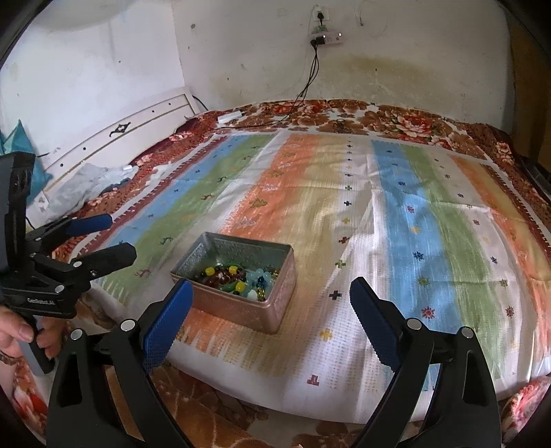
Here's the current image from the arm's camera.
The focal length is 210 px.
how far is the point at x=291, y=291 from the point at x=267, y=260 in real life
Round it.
5 centimeters.
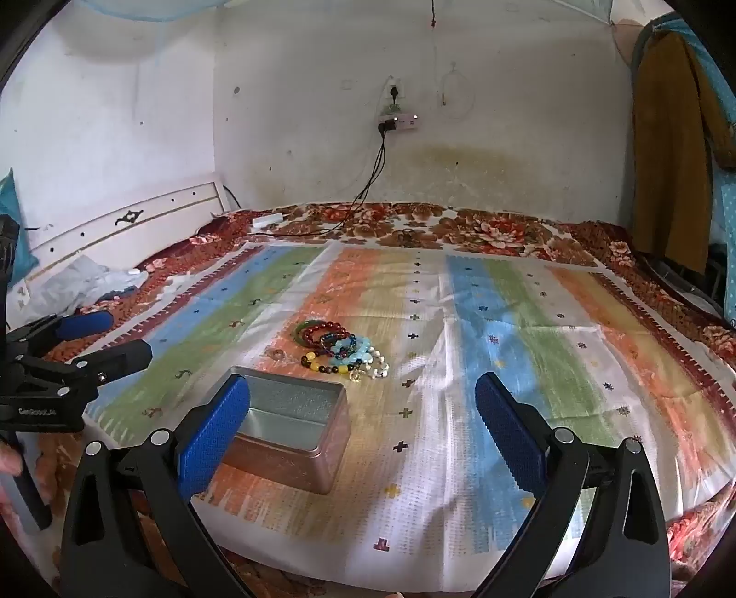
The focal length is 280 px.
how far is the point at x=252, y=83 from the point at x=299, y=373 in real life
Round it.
146 centimeters.
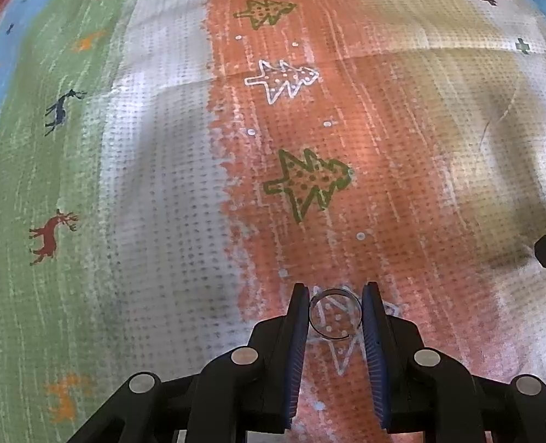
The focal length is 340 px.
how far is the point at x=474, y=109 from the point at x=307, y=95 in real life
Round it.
10 centimeters.
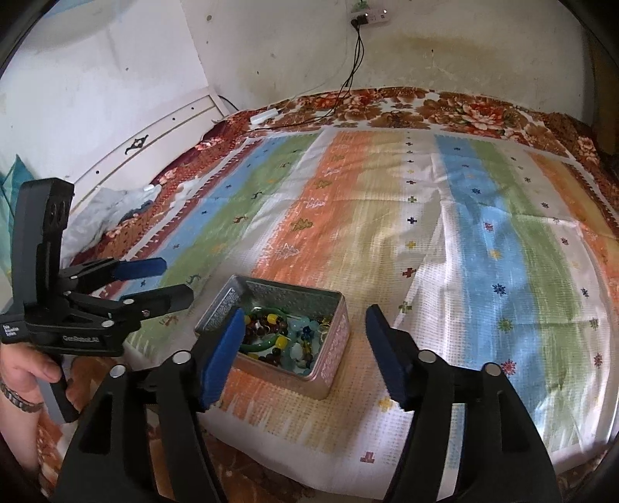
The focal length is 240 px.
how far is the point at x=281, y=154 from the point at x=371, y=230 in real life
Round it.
45 centimeters.
